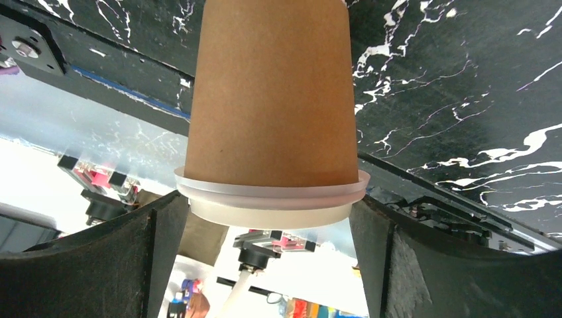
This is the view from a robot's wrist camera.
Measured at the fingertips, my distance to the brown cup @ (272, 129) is 5 cm.
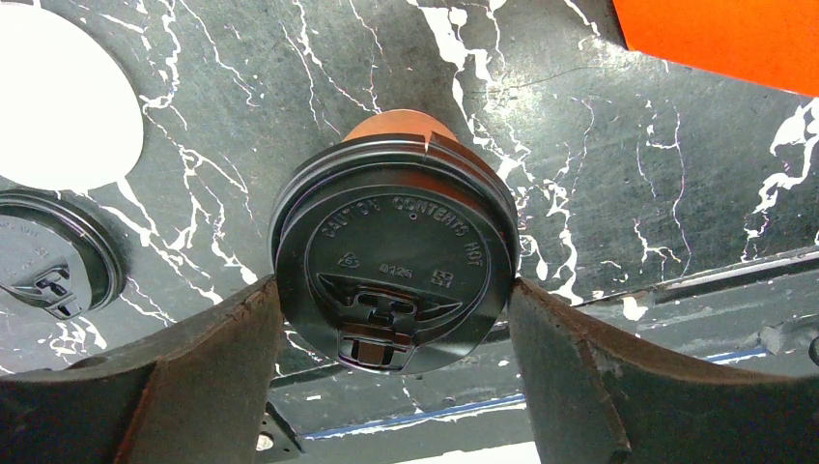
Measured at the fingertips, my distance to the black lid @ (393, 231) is 3 cm.
